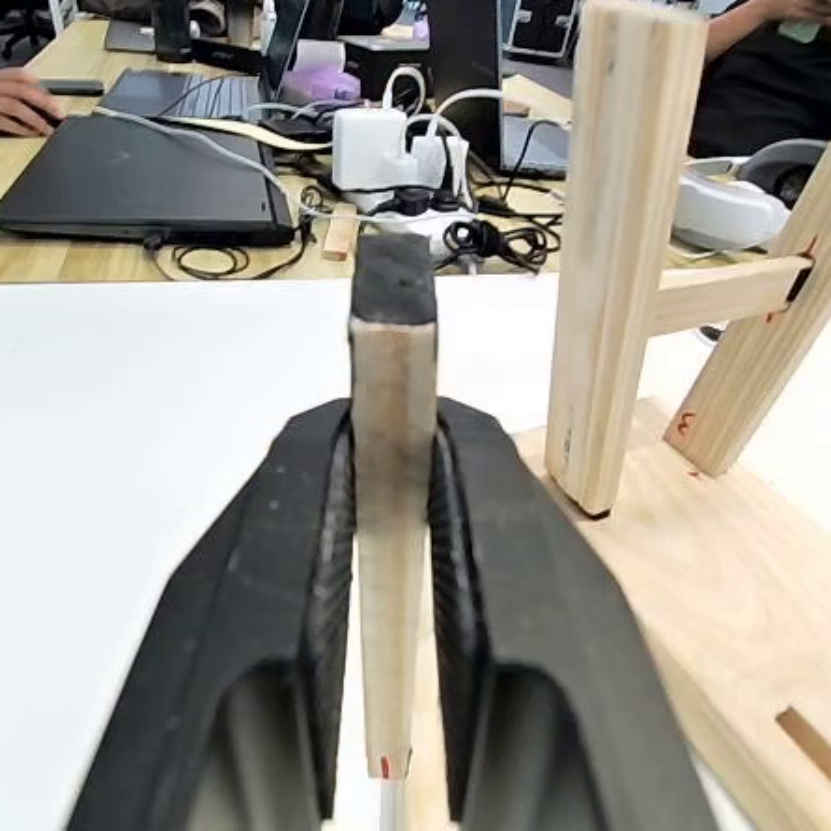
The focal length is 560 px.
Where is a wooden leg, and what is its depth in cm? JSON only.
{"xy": [641, 47], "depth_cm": 15.8}
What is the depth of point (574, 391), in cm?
24.7
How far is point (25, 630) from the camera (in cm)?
24.5
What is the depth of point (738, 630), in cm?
24.6
